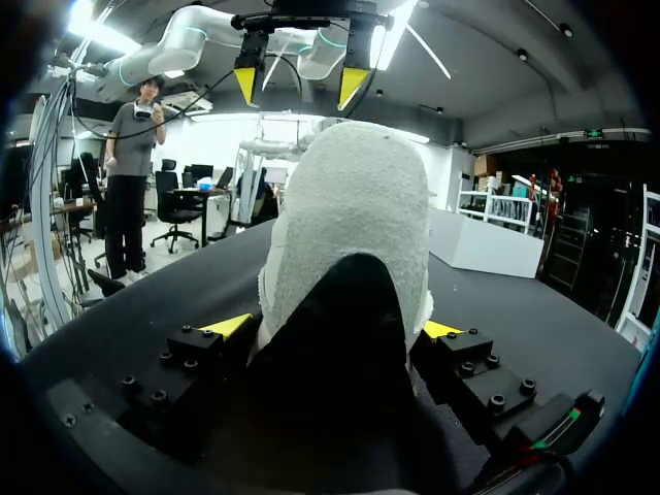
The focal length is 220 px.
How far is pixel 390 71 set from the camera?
294.8cm

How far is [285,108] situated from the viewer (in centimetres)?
414.8

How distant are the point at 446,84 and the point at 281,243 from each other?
4.53 m

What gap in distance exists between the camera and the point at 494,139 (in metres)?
3.18

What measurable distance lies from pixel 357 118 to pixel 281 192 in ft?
7.61

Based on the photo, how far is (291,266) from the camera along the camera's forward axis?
71mm

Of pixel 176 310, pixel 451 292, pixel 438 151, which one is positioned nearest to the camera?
pixel 176 310

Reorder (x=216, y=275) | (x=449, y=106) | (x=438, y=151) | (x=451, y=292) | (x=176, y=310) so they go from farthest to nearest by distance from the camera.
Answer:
(x=438, y=151) > (x=449, y=106) > (x=451, y=292) > (x=216, y=275) > (x=176, y=310)

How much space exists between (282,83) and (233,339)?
5223 millimetres

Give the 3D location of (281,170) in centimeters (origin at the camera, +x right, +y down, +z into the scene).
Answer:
(-106.2, -153.0, 433.6)

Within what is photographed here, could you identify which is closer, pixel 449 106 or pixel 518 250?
pixel 518 250

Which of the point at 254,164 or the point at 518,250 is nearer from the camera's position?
the point at 518,250

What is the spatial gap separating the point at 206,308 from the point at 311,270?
0.392ft

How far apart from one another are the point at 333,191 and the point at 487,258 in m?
0.43

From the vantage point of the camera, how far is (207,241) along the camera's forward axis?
1.75m

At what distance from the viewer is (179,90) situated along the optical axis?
9.064ft

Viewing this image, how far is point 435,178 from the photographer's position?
14.713ft

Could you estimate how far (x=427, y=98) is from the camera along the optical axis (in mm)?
3558

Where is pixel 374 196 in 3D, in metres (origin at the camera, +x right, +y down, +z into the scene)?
(0.014, -0.015, 0.069)

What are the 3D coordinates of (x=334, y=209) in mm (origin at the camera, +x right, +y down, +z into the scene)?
(1, -11, 69)

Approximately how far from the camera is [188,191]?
1545mm

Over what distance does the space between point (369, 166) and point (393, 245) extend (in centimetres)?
2.8

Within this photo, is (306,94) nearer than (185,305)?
No
